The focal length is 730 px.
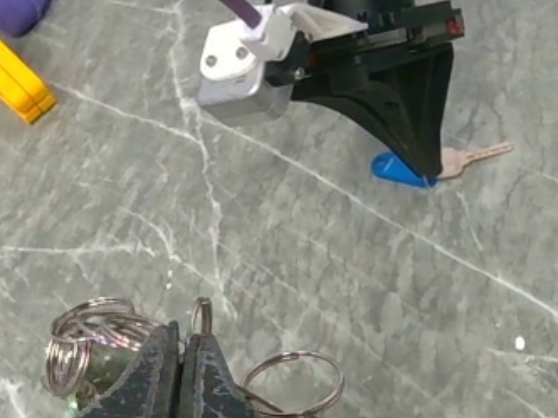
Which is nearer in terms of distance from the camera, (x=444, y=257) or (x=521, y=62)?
(x=444, y=257)

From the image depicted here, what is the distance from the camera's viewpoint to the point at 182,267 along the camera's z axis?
1.639 feet

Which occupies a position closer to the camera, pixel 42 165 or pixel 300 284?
pixel 300 284

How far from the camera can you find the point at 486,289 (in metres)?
0.421

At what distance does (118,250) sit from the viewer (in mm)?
529

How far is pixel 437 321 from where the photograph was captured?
1.370ft

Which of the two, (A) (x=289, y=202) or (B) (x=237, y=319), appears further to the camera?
(A) (x=289, y=202)

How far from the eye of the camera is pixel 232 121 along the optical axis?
0.443 m

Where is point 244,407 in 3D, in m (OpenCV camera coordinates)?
(-0.005, 0.028, 0.100)

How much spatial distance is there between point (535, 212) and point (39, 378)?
0.337m

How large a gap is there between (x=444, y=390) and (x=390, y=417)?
0.032 meters

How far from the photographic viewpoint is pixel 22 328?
51.3 centimetres

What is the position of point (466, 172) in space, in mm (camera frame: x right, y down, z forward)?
(117, -22, 474)

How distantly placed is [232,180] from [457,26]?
0.193m

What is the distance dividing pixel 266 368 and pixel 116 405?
0.341 metres

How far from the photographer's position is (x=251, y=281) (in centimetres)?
47.5

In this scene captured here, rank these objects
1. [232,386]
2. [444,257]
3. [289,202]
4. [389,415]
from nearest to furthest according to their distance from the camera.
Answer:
[232,386]
[389,415]
[444,257]
[289,202]

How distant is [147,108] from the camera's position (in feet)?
2.028

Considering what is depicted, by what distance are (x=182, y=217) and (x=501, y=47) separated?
0.836 ft

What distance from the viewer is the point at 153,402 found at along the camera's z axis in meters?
0.100

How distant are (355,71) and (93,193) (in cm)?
27.8

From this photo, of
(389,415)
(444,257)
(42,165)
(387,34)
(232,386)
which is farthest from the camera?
(42,165)

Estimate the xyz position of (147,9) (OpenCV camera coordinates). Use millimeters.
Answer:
(-129, -192, 707)
